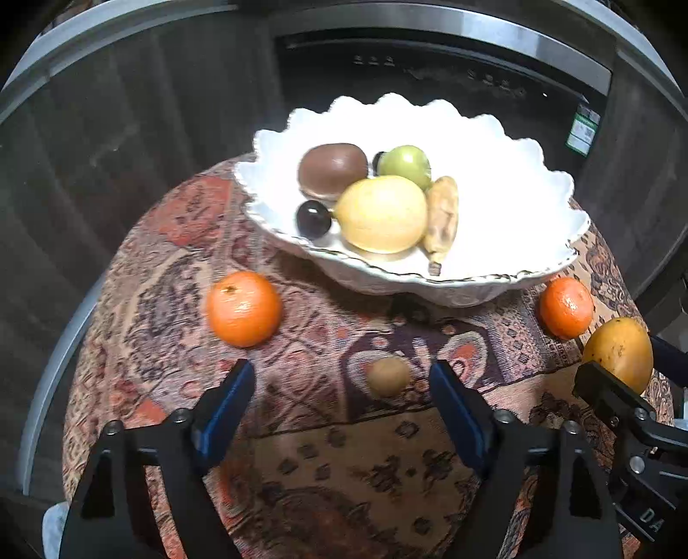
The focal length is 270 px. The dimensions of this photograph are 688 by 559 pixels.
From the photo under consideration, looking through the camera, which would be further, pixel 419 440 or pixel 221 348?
pixel 221 348

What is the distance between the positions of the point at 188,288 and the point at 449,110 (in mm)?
337

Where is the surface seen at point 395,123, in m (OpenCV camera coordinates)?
(0.065, -0.200, 0.264)

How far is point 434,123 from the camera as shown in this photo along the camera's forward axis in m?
0.255

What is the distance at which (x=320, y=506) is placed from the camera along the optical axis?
0.106 m

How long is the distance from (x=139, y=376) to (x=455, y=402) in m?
0.202

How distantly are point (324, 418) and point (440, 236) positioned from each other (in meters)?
0.140

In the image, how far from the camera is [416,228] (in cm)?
16.3

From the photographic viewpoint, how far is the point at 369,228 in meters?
0.162

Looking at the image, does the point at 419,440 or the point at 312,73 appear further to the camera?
the point at 312,73

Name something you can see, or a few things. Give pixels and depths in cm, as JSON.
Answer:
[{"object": "small brownish fruit", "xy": [388, 375], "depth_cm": 13.2}, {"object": "orange", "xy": [243, 308], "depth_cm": 14.3}]

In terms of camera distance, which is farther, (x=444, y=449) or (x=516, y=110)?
(x=516, y=110)

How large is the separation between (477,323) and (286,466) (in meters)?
0.149

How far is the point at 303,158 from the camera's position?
20.4cm

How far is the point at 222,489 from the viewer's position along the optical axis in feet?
0.357

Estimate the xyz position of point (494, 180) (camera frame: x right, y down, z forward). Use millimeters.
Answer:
(159, -115, 225)

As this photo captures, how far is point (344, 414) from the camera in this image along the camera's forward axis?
5.36 inches

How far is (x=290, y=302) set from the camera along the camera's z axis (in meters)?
0.179
